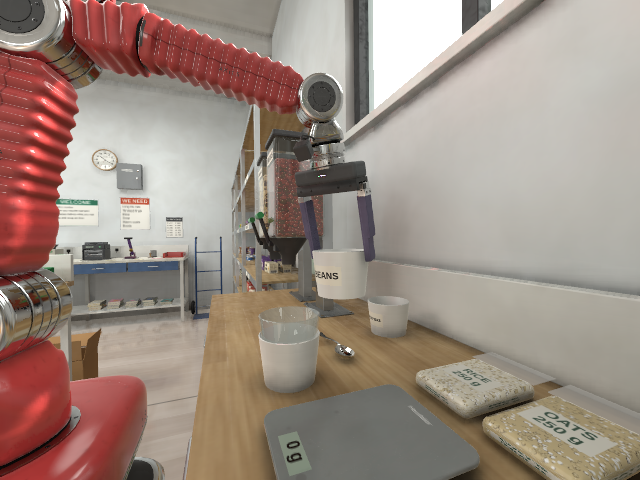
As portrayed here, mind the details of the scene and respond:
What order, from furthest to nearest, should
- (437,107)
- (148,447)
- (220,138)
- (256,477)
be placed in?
(220,138) > (148,447) > (437,107) > (256,477)

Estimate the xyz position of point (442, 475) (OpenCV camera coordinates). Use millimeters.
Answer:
(124, 239, 278)

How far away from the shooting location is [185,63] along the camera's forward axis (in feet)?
1.32

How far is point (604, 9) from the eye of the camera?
43.8 centimetres

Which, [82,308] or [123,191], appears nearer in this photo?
[82,308]

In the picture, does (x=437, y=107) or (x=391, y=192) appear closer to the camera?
(x=437, y=107)

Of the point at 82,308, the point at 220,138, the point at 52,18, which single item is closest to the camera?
the point at 52,18

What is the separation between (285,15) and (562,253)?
2.96 m

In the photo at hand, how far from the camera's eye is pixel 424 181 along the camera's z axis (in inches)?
32.58

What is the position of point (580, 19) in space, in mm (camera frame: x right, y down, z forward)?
(445, -377, 467)

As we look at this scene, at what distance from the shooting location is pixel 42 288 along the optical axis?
1.304 ft

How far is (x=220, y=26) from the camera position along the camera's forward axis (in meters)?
2.92

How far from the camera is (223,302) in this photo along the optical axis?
3.656 feet

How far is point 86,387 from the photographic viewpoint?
0.53m

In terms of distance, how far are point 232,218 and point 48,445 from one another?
164.19 inches

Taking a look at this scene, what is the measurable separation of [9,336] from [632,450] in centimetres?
73.5

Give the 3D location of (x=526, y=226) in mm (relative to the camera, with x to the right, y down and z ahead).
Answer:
(418, -27, 554)

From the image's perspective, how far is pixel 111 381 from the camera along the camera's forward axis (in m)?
0.55

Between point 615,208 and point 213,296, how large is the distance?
1.28 metres

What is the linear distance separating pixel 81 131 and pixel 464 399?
17.058 feet

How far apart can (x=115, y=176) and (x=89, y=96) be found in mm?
1136

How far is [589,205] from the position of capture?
459 millimetres

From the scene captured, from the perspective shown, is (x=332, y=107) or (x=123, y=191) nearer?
(x=332, y=107)
